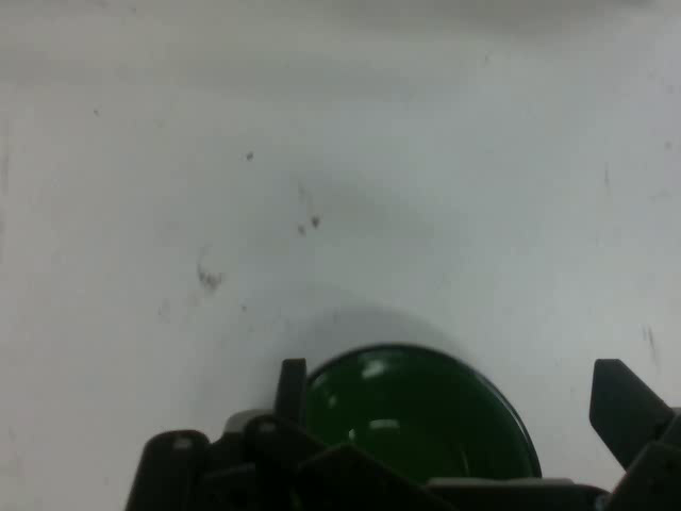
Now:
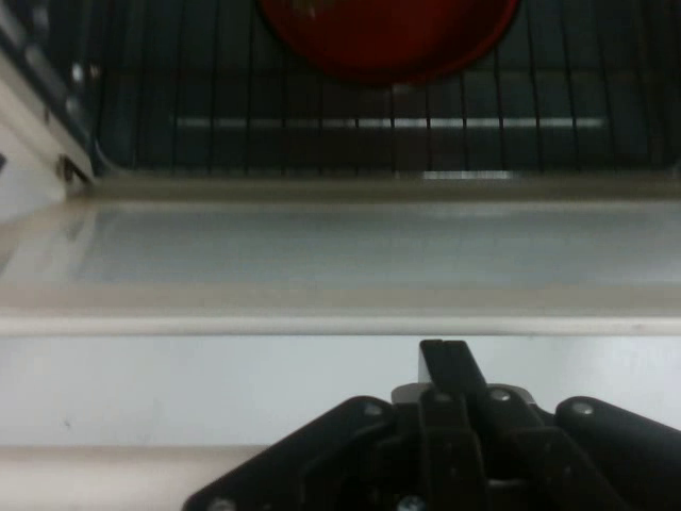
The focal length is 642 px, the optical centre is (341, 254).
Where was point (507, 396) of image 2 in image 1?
on the gripper
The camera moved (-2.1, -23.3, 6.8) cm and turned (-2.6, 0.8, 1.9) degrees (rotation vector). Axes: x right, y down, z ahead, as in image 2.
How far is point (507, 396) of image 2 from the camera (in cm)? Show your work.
Same point in image 1: it moves with the camera, so can't triangulate
Depth by eye ≈ 13.5 cm
